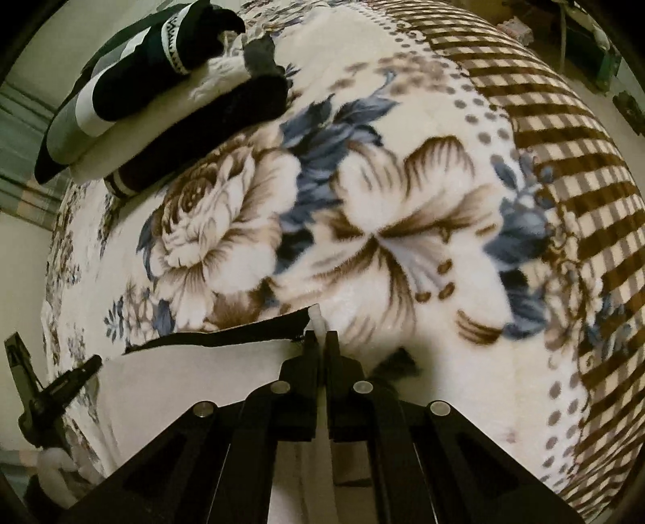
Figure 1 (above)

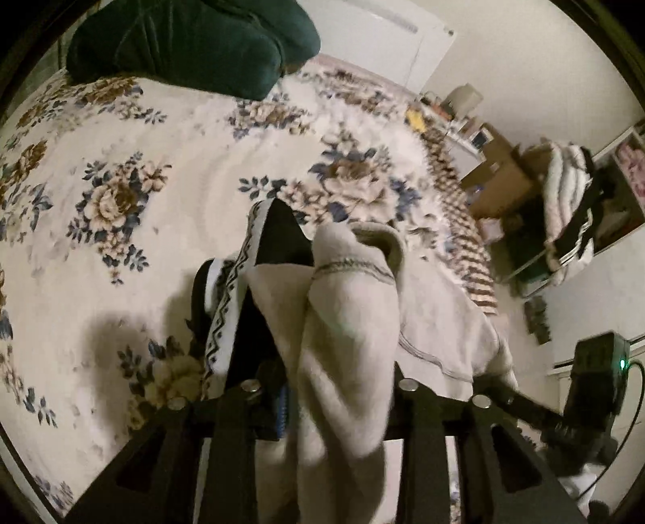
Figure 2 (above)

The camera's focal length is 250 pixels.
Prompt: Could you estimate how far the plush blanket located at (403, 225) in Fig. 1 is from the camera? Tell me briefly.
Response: Estimated at 16.2cm.

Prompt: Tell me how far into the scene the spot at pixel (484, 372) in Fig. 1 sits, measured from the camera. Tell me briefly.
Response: About 12.1cm.

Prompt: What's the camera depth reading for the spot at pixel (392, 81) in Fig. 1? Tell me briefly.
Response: Depth: 18.6cm.

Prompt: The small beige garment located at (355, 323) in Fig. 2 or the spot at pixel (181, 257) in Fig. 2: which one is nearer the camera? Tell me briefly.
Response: The small beige garment located at (355, 323) in Fig. 2.

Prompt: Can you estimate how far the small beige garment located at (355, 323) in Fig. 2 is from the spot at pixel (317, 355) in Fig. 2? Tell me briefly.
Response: Around 2.0cm, point to point.

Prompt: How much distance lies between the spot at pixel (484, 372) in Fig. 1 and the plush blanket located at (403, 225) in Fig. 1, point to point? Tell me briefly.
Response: roughly 11.6cm

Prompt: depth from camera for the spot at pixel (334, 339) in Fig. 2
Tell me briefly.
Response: Looks like 8.3cm.

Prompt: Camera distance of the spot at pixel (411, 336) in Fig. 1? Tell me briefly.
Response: Roughly 14.8cm from the viewpoint.

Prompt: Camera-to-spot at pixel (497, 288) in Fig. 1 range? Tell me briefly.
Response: Its depth is about 12.9cm.

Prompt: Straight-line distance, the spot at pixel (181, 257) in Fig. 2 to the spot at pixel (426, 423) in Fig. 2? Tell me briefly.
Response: Roughly 30.0cm in a straight line.

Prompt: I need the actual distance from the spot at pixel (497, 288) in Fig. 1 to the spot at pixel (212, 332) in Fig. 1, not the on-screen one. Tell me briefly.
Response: That's roughly 22.8cm.

